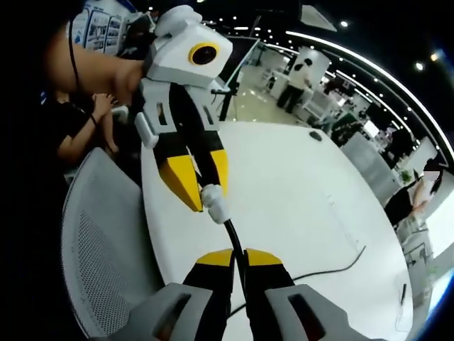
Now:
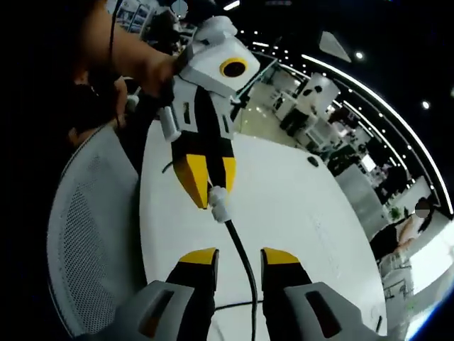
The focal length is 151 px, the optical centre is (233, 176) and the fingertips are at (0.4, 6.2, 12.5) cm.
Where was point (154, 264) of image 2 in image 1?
[170, 270]
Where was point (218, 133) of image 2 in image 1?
[201, 127]
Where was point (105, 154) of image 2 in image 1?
[102, 175]
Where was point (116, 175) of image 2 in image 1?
[118, 193]
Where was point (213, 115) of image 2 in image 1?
[193, 109]
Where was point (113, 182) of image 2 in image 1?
[116, 200]
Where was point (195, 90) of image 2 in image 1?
[168, 88]
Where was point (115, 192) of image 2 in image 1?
[121, 208]
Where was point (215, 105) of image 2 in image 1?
[193, 98]
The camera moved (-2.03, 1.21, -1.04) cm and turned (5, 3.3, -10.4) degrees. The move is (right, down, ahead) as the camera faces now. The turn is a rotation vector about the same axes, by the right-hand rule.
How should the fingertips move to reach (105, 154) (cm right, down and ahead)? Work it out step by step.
Same point in image 1: (102, 175)
Lens distortion: too large to triangulate
Depth ≈ 19.6 cm
Right of the camera ≈ -23.0 cm
Down from the camera ≈ -4.0 cm
Offset = (right, down, depth) − fingertips = (-23.0, -4.0, 19.6) − (0.4, 6.2, 12.5) = (-23.4, -10.2, 7.1) cm
Between the fingers? no
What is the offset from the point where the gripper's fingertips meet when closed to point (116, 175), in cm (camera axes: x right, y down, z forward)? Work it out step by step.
Same point in image 1: (118, 193)
Lens distortion: too large to triangulate
Depth ≈ 23.5 cm
Right of the camera ≈ -23.3 cm
Down from the camera ≈ -0.2 cm
Offset = (right, down, depth) − fingertips = (-23.3, -0.2, 23.5) − (0.4, 6.2, 12.5) = (-23.7, -6.4, 11.0) cm
Between the fingers? no
